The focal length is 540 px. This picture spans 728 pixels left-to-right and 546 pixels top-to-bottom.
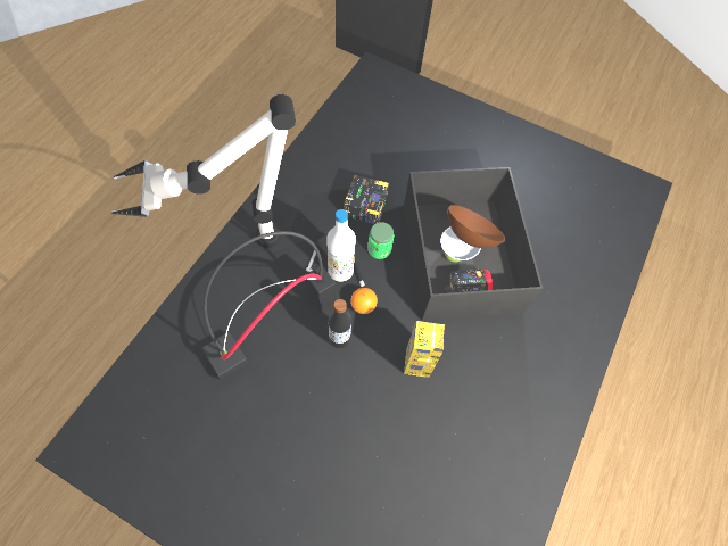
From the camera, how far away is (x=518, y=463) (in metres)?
1.390

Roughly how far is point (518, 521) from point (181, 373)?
937 millimetres

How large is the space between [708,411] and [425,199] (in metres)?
1.542

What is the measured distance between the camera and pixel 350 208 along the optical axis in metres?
1.657

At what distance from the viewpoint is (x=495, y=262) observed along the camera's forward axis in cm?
165.4

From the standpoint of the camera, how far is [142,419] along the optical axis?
1398mm

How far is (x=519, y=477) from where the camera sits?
4.512 ft

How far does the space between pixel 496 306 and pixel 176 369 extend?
88.8cm

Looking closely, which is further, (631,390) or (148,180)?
(631,390)

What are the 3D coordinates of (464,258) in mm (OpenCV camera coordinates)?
(288, -41, 1554)

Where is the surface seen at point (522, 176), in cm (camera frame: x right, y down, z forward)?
(52.8, -32.0, 181.2)

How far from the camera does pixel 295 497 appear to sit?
1.329 meters

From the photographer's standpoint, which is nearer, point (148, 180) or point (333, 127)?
point (148, 180)

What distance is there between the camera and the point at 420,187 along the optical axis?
5.413 feet

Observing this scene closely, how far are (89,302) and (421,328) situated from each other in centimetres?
165.1

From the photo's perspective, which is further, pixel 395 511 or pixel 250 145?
pixel 395 511

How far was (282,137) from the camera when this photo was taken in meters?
1.244
